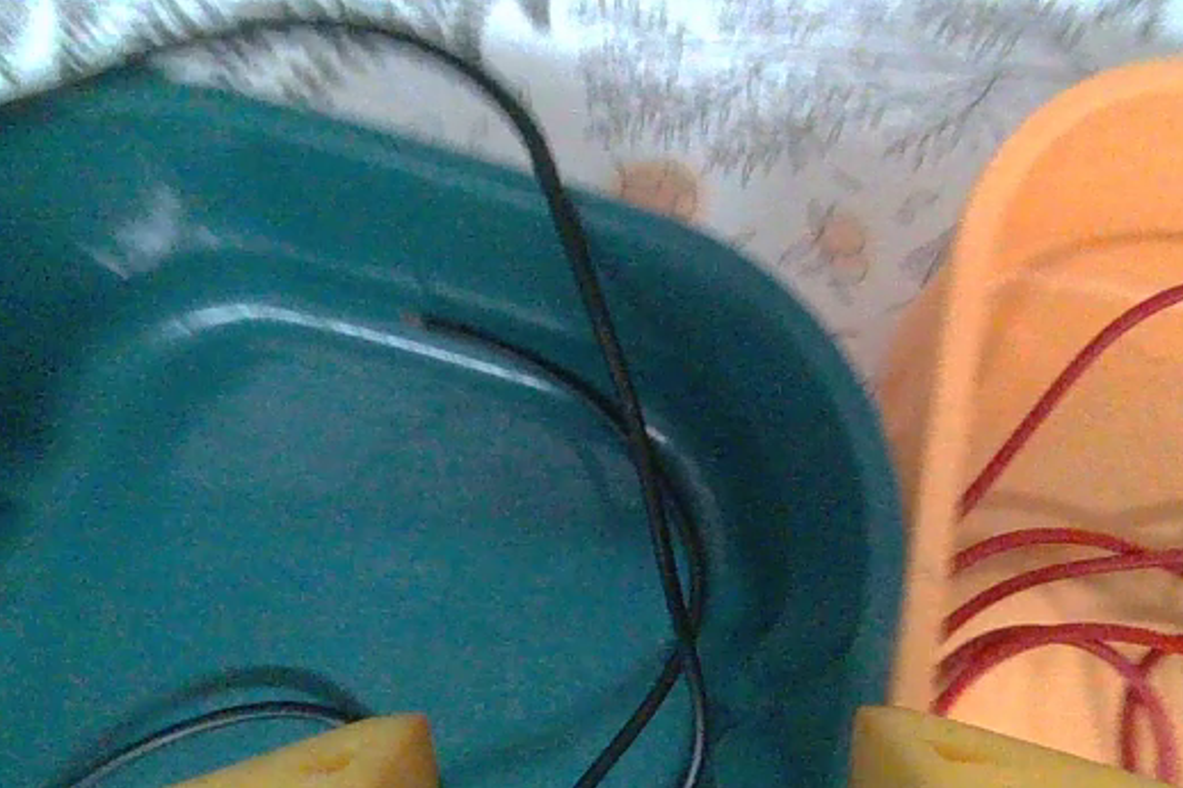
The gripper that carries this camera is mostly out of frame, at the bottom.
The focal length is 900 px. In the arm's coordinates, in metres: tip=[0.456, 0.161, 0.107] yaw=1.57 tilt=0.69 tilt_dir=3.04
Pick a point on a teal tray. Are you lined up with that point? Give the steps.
Teal tray: at (199, 453)
Going straight down, the gripper lands at: (604, 705)
Gap right in the picture ~ -0.082 m
Gap up in the picture ~ 0.050 m
Picture right, in the arm's axes = (cos(yaw), sin(yaw)) = (cos(1.57), sin(1.57)) = (0.001, 1.000)
Picture up, in the arm's axes = (-sin(yaw), cos(yaw)) = (-1.000, 0.001)
Move = gap right * picture right + gap up * picture up = -0.082 * (0.001, 1.000) + 0.050 * (-1.000, 0.001) = (-0.050, -0.082) m
Target = tip + move = (0.456, 0.161) + (-0.050, -0.082) = (0.406, 0.079) m
Length of the move = sqrt((-0.050)**2 + (-0.082)**2) = 0.096 m
Lined up (within 0.02 m)? 0.096 >= 0.02, so no
